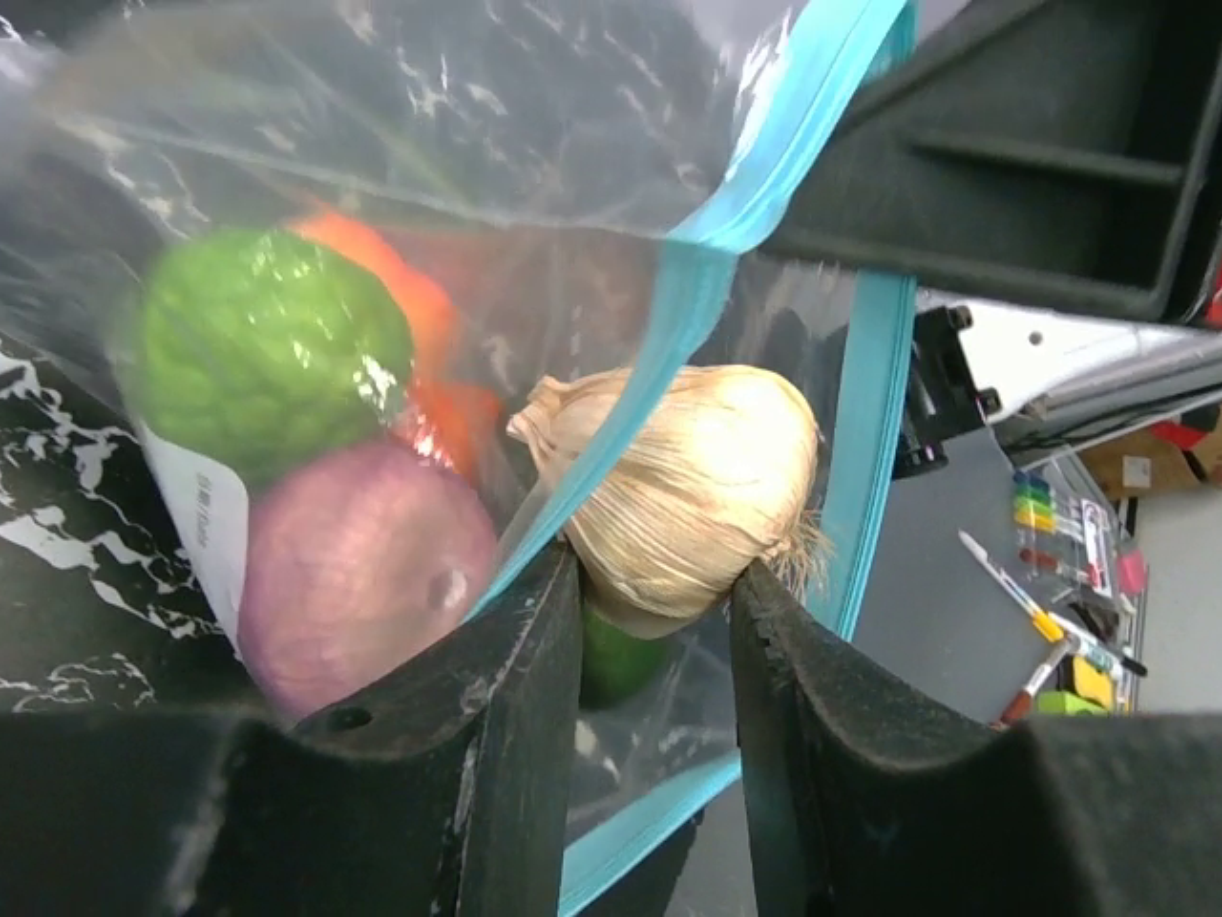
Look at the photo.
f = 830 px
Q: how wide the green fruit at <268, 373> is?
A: 2.8 in
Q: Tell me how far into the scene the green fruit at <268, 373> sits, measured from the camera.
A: 8.4 in
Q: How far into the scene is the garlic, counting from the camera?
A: 5.2 in
